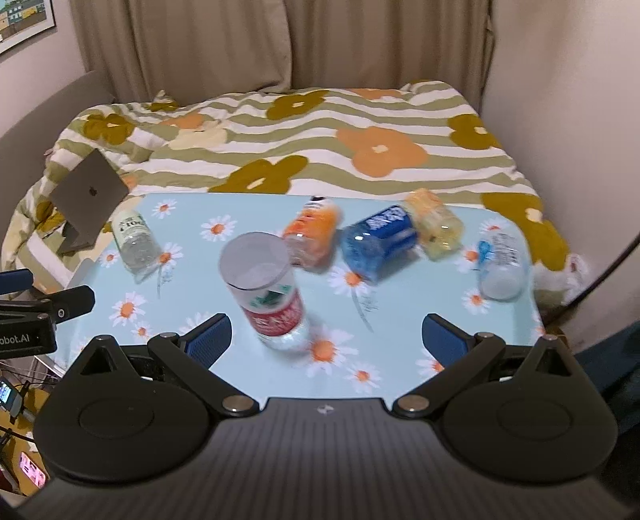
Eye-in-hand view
Of the spot at pixel <362, 155> and the spot at pixel <330, 471>, the camera is farther from the spot at pixel <362, 155>.
Of the spot at pixel <106, 69> and the spot at pixel <233, 291>, the camera is farther from the spot at pixel <106, 69>.
Of the spot at pixel <439, 340> and the spot at pixel <238, 269>, the camera is farther from the spot at pixel <238, 269>.
The z-distance from the camera to the spot at pixel <277, 154> is 34.9 in.
As the crow flies, the spot at pixel <277, 154> to the spot at pixel <362, 155> is 10.3 in.
